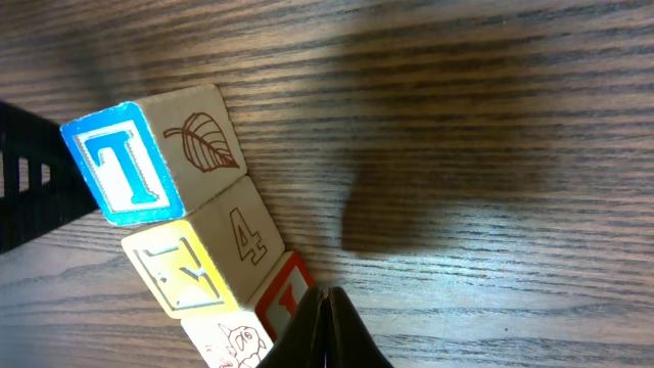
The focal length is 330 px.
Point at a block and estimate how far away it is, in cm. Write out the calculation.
Location: (155, 149)
Endpoints: (136, 100), (178, 218)
Size in pixels = √((178 − 136)² + (218 − 100)²) = 125 px
True size ≈ 2.9 cm
Distance from the camera = focal length × true size / size in pixels = 330 × 2.9 / 125 = 7.7 cm
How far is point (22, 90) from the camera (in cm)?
12.9
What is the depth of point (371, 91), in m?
0.087
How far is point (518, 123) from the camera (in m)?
0.079
